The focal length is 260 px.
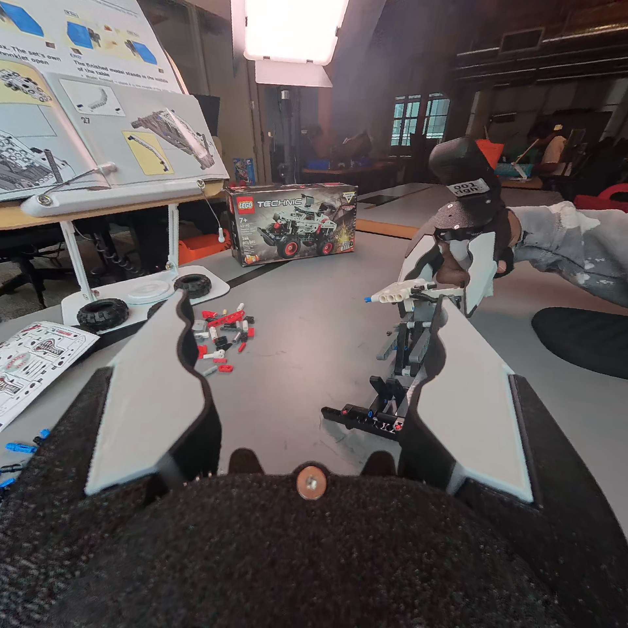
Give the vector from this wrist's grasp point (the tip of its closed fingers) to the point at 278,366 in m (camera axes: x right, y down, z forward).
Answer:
(-0.040, 0.074, 0.147)

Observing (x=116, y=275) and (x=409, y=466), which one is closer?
(x=409, y=466)

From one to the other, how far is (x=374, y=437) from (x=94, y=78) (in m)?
0.52

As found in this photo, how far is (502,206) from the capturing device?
0.30 metres

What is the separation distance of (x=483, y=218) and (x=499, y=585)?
0.35 m

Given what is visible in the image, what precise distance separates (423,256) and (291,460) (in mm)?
277

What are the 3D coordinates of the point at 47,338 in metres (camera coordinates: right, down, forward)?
(-0.295, 0.027, 0.292)

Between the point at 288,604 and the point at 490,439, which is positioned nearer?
the point at 288,604

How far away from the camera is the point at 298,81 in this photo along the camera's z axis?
1.962 feet

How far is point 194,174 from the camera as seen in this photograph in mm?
406

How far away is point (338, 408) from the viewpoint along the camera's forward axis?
250 millimetres

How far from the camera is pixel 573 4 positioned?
376.8cm

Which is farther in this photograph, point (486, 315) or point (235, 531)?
point (486, 315)

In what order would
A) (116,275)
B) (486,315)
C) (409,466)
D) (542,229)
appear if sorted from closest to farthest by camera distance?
(409,466) → (542,229) → (486,315) → (116,275)

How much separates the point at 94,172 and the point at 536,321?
0.58 metres

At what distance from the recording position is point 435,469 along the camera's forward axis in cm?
6.6

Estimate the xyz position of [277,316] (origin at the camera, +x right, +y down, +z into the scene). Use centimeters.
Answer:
(-5.4, 0.4, 38.8)

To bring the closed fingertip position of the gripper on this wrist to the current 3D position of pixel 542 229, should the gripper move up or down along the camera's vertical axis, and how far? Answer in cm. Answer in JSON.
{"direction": "up", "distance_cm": 8.9}

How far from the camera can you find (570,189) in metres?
2.56

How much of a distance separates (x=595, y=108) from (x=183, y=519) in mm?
6823

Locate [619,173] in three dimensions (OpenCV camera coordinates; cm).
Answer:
(280.5, -129.4, 242.1)

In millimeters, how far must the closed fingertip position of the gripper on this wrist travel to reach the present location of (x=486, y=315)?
349

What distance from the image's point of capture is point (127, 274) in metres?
1.70

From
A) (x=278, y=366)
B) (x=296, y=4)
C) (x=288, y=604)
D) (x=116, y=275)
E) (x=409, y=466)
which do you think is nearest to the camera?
(x=288, y=604)

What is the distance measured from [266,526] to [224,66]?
5011mm

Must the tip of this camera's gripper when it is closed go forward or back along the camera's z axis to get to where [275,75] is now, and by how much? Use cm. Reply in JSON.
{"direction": "forward", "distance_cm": 43.4}

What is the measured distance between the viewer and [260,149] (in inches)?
157.90
